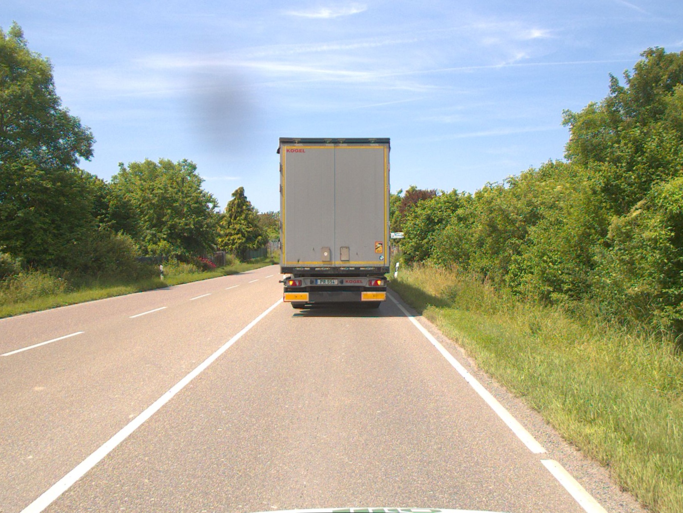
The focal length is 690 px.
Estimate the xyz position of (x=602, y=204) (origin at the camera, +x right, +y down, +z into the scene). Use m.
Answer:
(6.24, -1.19, 16.35)

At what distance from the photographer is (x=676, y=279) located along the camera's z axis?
1035cm

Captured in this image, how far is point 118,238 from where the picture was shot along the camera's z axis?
33.3 m

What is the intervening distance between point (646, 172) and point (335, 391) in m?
9.43

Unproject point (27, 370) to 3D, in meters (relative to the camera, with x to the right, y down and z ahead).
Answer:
(-4.11, 1.42, 9.06)

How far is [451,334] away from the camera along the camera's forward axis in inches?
474

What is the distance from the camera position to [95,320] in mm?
16162

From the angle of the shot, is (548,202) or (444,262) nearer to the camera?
(548,202)

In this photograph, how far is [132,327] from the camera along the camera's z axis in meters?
14.3

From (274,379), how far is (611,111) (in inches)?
1325

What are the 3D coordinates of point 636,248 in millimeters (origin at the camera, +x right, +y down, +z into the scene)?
(5055, -131, 11760)

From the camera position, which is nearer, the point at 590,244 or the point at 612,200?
the point at 612,200

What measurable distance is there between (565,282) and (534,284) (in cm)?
82

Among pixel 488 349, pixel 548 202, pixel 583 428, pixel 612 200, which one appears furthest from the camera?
pixel 548 202

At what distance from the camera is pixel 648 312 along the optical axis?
1251cm

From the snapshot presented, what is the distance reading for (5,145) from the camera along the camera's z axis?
89.5 ft

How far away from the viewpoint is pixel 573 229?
633 inches

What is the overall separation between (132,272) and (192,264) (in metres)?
13.9

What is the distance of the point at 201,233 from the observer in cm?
4820

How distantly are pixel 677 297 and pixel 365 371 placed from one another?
502 cm

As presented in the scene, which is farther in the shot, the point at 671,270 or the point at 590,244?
the point at 590,244

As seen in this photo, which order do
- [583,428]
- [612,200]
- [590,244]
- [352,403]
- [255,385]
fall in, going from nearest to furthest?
[583,428]
[352,403]
[255,385]
[612,200]
[590,244]

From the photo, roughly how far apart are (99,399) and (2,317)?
40.2ft
